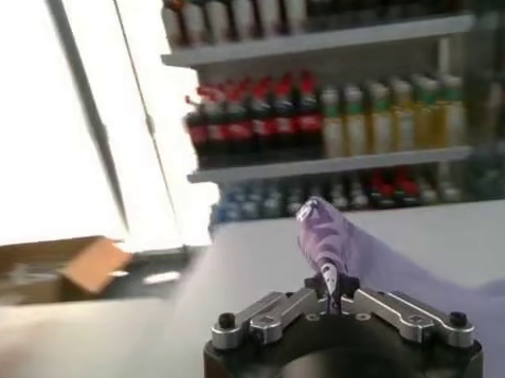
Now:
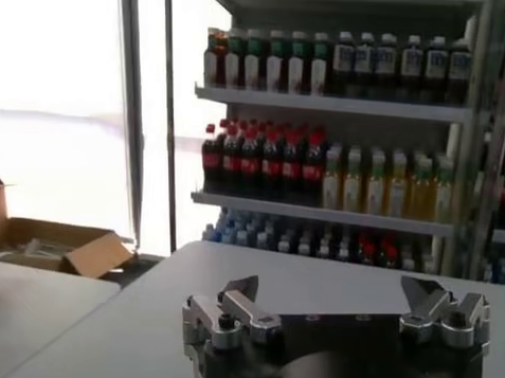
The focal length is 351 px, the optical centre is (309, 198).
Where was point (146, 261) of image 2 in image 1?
[147, 256]
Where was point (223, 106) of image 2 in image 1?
[193, 73]
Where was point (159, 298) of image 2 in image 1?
[221, 300]
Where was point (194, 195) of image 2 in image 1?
[189, 177]
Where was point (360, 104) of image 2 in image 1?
[350, 34]
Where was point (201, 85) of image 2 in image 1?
[166, 51]
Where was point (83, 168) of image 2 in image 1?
[48, 177]
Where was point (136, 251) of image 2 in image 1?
[132, 249]
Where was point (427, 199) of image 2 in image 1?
[435, 124]
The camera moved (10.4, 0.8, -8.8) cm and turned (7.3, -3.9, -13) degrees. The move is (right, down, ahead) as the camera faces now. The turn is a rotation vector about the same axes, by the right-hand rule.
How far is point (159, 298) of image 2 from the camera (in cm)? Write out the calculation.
Match in image 1: (221, 300)
Lens distortion: small
Without the rotation = (221, 300) rotated by (-7.3, 3.9, 13) degrees = (216, 327)
Disparity in x = 216 - 159 = 57 px
Pixels from centre = 216 - 309 = -93 px
Depth = (focal length × move right - pixels from centre × move ahead) / disparity = (351 × 10.4 - (-93) × (-8.8)) / 57 = (3650.4 - 818.4) / 57 = 2832 / 57 = 49.7 cm
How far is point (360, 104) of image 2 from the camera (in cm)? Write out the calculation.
Match in image 1: (350, 34)
Lens distortion: small
Without the rotation = (350, 34) rotated by (-7.3, 3.9, 13) degrees = (402, 99)
Disparity in x = 402 - 360 = 42 px
Pixels from centre = 402 - 309 = 93 px
Depth = (focal length × move right - pixels from centre × move ahead) / disparity = (351 × 10.4 - 93 × (-8.8)) / 42 = (3650.4 - (-818.4)) / 42 = 4468.8 / 42 = 106.4 cm
